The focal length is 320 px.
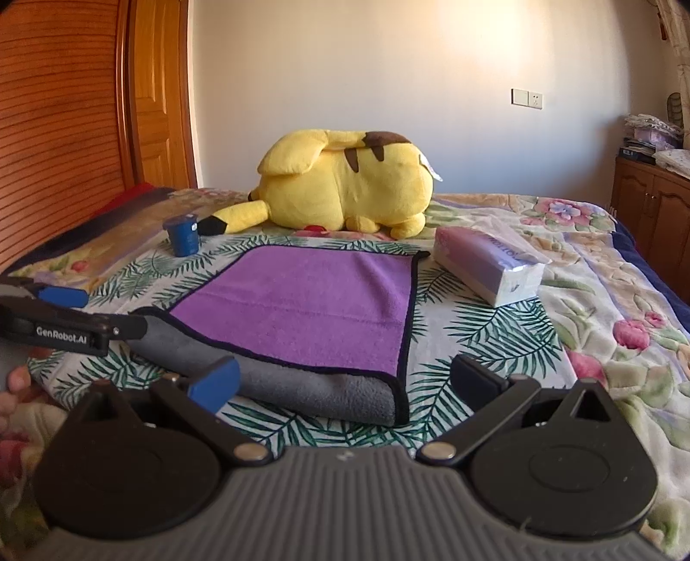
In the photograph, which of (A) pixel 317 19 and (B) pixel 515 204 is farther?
(A) pixel 317 19

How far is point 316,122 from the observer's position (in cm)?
153.8

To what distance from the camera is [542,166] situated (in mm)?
1340

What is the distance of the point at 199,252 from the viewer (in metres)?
0.54

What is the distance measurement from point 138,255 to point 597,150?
1.97 meters

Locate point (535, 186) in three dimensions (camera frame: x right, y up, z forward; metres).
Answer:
(0.975, 0.507, 1.400)

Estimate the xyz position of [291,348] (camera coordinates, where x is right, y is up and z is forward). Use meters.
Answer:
(-0.055, -0.062, 0.302)

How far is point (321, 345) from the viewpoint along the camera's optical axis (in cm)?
30.5

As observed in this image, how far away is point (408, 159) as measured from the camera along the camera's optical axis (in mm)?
598

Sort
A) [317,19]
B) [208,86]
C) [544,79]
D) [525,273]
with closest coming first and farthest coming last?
1. [525,273]
2. [544,79]
3. [317,19]
4. [208,86]

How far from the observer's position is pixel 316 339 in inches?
12.38

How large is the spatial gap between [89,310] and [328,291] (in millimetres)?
361

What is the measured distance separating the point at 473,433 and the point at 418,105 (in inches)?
64.43

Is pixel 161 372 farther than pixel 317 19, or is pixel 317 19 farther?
pixel 317 19

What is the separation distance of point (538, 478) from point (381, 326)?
0.29 meters

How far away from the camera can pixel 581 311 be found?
0.38 metres

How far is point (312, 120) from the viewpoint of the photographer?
1.54 metres

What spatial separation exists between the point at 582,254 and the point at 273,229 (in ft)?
2.20

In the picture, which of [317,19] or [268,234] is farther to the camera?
[317,19]

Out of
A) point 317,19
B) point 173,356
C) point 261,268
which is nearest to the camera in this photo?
point 173,356

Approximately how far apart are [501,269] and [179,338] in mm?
357

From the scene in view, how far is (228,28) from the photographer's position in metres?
1.32

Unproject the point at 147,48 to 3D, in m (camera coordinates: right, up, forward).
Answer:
(-1.085, 1.269, 1.107)
